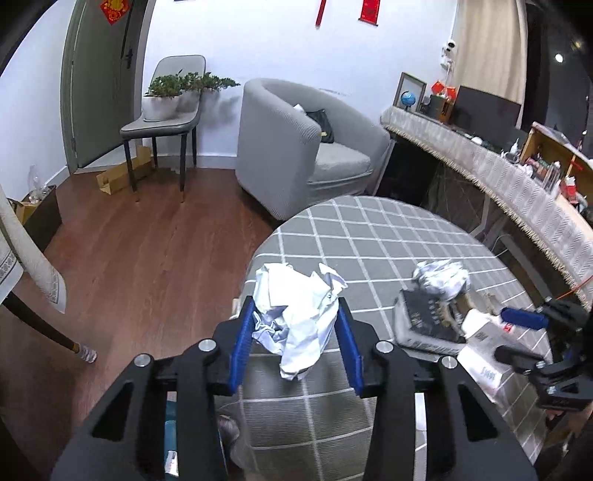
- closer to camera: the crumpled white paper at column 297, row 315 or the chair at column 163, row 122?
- the crumpled white paper
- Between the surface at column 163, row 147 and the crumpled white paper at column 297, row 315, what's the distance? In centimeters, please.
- 169.7 centimetres
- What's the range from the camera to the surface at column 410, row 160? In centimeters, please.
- 137.6 centimetres
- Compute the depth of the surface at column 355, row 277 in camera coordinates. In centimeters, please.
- 21.4 centimetres
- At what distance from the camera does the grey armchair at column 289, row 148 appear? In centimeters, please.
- 78.6 centimetres
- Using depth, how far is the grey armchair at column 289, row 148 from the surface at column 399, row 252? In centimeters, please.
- 65.7 centimetres
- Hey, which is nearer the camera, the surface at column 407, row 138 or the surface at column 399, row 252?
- the surface at column 399, row 252
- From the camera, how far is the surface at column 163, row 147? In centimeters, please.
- 130.7 centimetres
